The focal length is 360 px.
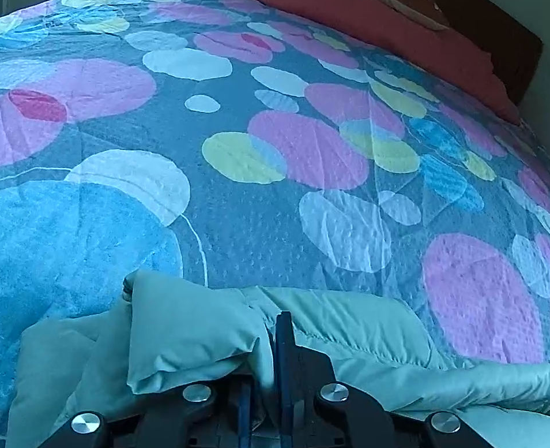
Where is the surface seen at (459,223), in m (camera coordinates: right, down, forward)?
(0.183, -0.002, 0.319)

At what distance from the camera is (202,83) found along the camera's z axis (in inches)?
13.73

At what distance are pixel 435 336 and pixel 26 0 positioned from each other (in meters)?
2.279

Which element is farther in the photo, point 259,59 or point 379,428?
point 259,59

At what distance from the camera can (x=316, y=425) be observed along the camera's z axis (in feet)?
0.234

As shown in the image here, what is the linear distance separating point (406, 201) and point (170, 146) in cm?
20.9

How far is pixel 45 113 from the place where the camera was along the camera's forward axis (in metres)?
0.234

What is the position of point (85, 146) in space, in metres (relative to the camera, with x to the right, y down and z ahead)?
(-0.133, -0.056, 0.223)

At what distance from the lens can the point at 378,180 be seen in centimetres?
31.8

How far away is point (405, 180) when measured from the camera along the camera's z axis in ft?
1.109

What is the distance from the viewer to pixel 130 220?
19.0cm

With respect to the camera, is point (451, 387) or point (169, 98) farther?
point (169, 98)

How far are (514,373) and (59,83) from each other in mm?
421

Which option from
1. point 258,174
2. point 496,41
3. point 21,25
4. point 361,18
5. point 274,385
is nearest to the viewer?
point 274,385

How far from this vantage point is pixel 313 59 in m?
0.546

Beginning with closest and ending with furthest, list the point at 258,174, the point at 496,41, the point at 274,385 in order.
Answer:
1. the point at 274,385
2. the point at 258,174
3. the point at 496,41

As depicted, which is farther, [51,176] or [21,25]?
[21,25]

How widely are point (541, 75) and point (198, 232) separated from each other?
169.7 cm

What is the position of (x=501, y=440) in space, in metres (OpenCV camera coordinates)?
(0.126, 0.117, 0.139)

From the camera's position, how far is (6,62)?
0.274 m

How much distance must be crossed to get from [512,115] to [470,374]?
1132 mm

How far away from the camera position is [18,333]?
0.120 metres

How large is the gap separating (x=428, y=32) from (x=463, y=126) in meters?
0.543
